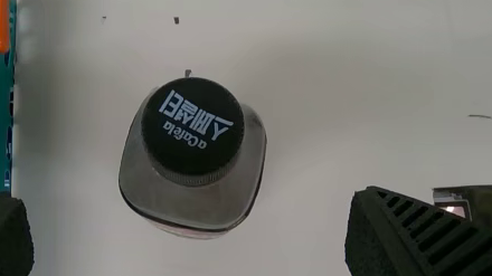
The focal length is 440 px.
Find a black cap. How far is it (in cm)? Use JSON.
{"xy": [192, 117], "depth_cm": 15.7}
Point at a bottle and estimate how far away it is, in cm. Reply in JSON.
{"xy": [195, 145], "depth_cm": 15.4}
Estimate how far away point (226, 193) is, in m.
0.173
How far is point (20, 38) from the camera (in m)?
0.345
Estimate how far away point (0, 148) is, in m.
0.293
